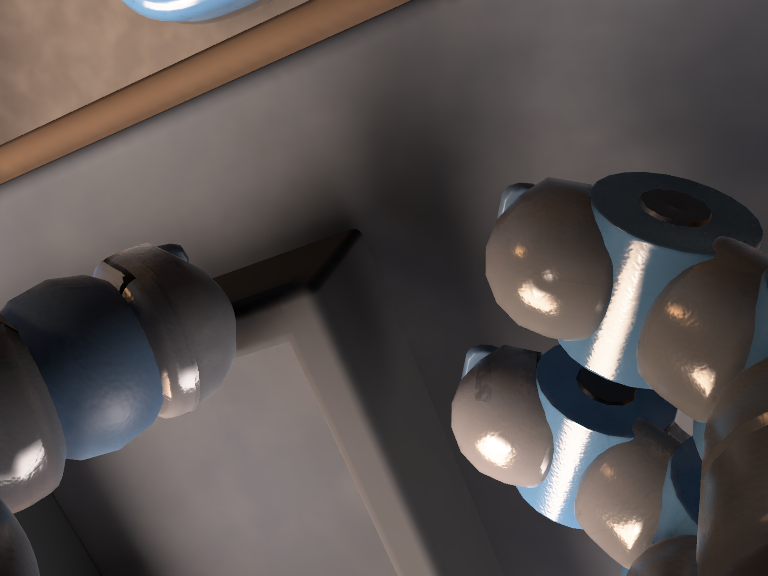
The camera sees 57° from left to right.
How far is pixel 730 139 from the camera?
0.12 metres

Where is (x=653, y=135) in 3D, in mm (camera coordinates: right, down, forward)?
(46, -26, 121)

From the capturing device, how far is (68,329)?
0.274 feet

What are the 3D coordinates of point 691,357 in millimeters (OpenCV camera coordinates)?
(35, 8, 79)

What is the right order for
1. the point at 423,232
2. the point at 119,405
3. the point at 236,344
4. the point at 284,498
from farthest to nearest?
the point at 284,498 → the point at 423,232 → the point at 236,344 → the point at 119,405

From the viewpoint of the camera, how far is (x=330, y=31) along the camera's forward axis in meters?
0.14

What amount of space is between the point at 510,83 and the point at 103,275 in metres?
0.07

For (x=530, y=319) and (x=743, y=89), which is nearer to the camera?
(x=530, y=319)

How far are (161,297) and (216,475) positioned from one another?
3.36 inches

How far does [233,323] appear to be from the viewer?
100 mm

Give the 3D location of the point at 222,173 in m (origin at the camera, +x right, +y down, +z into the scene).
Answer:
(-0.032, -0.022, 0.138)

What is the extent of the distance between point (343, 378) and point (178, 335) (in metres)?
0.03

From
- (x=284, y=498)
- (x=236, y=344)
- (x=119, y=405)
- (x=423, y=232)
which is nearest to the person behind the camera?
(x=119, y=405)

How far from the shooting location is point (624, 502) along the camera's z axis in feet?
0.31

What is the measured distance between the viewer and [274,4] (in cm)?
93.6

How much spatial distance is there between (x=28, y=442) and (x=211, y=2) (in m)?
0.84

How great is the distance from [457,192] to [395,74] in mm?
24

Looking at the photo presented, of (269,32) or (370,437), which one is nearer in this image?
(370,437)

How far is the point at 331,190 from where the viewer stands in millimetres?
135

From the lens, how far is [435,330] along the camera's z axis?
0.463 ft

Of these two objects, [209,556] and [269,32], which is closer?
[269,32]

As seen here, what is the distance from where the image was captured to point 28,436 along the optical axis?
78 mm

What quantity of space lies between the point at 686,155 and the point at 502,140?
3.1 cm
